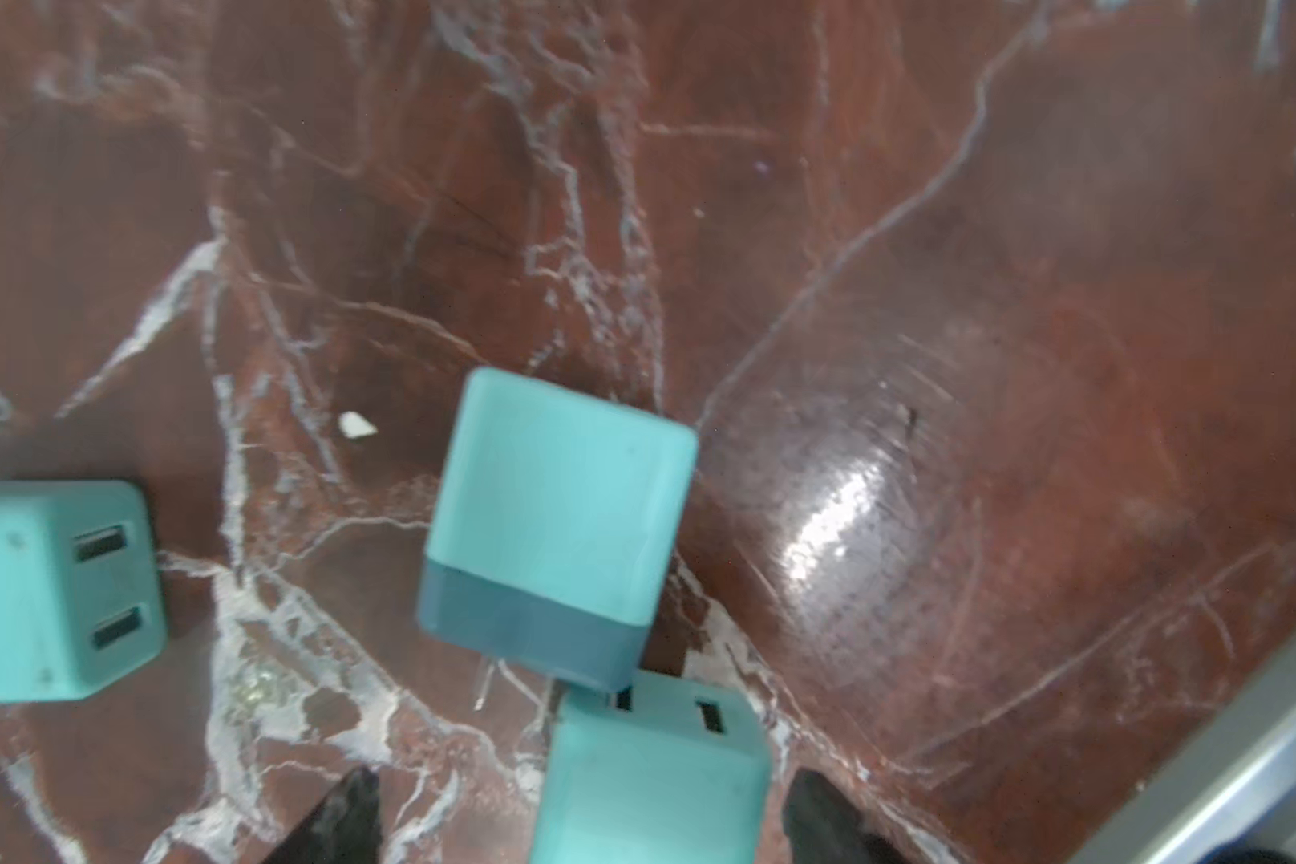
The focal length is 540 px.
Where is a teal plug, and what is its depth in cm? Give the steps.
Location: (647, 817)
Edge pixels: (541, 802), (757, 842)
Apparent size = √((757 − 541)² + (842 − 802)²) = 220 px
Real size ≈ 4.1 cm
Depth = focal length × real size / apparent size = 540 × 4.1 / 220 = 10.1 cm
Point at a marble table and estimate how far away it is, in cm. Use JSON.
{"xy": [994, 249], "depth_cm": 10.0}
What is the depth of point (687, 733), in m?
0.10
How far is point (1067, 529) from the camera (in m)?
0.11
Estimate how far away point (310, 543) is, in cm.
12.6
